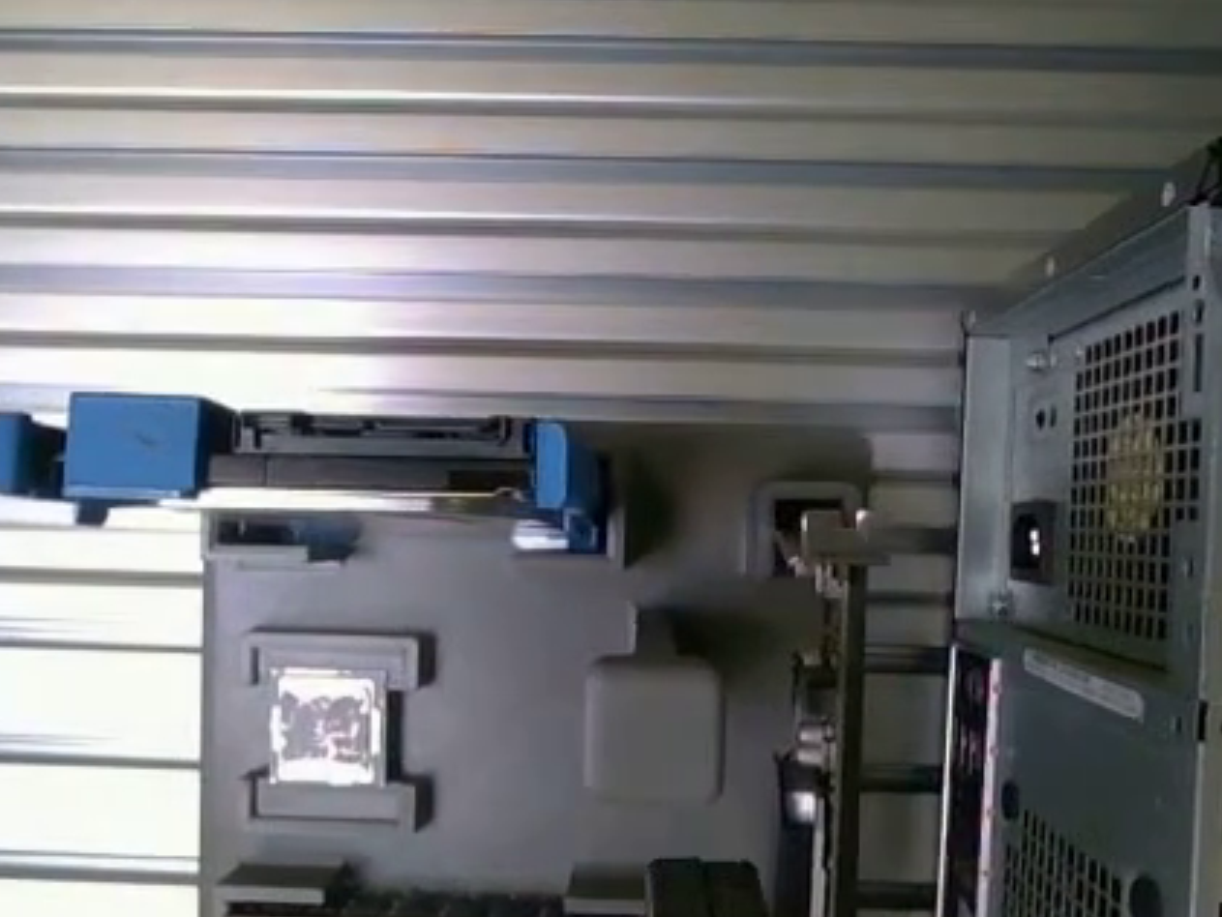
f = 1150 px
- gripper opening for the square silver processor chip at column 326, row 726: 36 mm.
